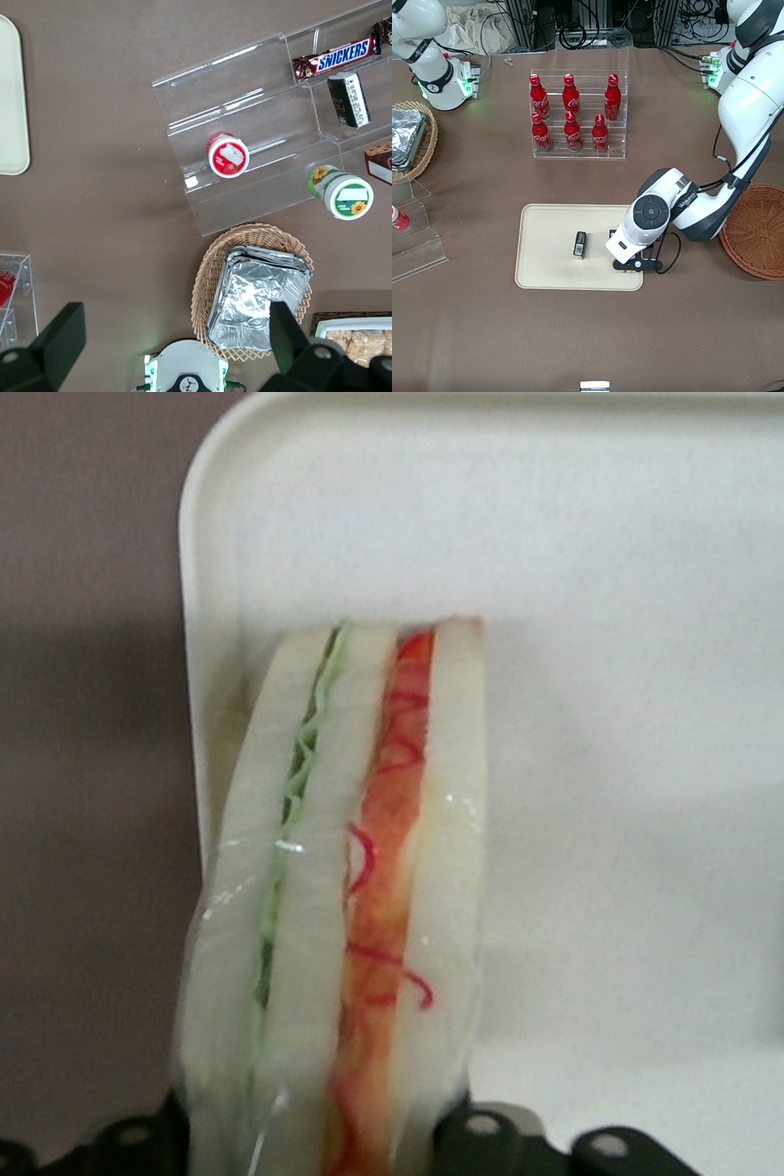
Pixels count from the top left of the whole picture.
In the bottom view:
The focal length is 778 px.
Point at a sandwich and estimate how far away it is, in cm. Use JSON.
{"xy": [339, 931], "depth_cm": 11.5}
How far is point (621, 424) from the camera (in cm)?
17.8
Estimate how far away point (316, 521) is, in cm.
18.0
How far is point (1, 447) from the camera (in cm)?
17.6
